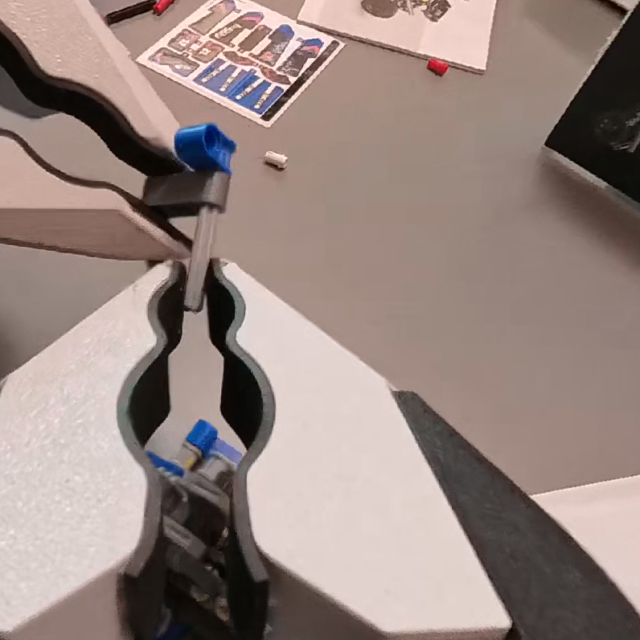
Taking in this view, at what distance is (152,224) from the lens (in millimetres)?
144

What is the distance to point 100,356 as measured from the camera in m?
0.096

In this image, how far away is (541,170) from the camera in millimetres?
335

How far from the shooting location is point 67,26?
0.430 ft

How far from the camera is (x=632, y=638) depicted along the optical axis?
0.070m

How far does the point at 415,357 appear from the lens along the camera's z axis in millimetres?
257

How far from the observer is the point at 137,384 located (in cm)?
9.3

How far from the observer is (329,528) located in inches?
2.96
